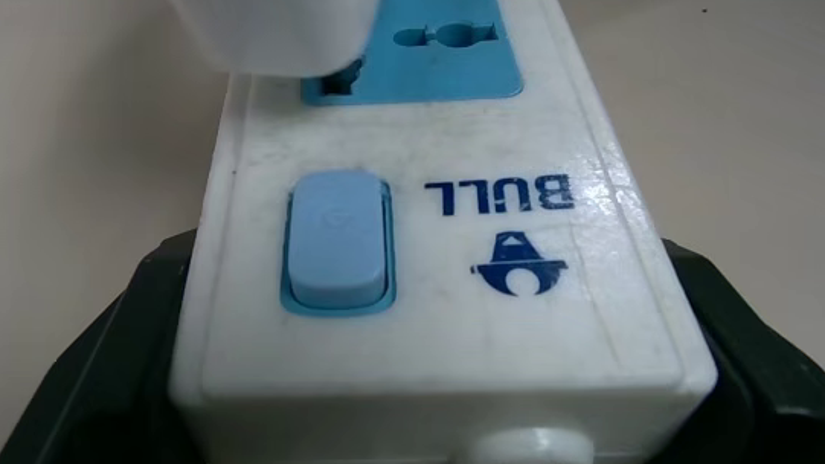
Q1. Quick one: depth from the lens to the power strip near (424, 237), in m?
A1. Close to 0.069 metres.

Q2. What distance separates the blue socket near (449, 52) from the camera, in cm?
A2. 9.2 centimetres.

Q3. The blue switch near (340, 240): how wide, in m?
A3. My estimate is 0.012 metres.

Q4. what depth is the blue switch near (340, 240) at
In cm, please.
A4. Close to 6.8 centimetres.

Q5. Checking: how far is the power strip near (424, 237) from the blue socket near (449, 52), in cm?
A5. 3.6 centimetres

